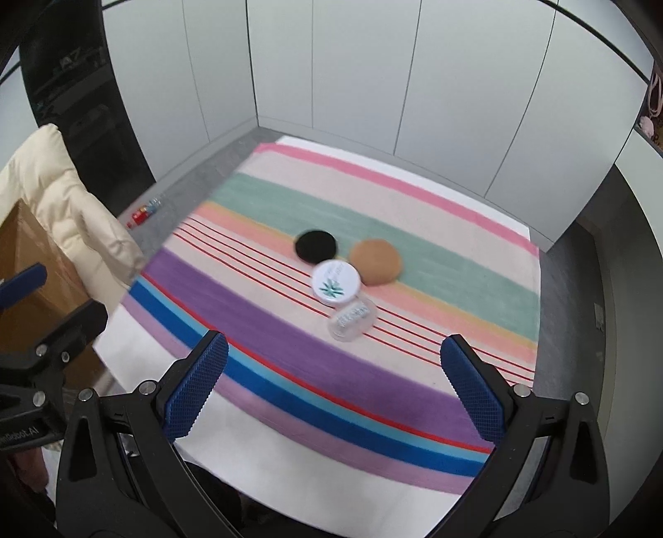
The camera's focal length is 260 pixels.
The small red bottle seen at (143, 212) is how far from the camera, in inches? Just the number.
37.1
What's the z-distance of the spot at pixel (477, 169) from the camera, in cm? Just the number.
91.9
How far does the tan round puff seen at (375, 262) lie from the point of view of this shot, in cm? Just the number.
31.4
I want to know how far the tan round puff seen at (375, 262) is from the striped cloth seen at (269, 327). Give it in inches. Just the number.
5.9
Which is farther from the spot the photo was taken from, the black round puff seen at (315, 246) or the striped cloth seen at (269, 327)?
black round puff
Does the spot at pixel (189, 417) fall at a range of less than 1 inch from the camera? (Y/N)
N
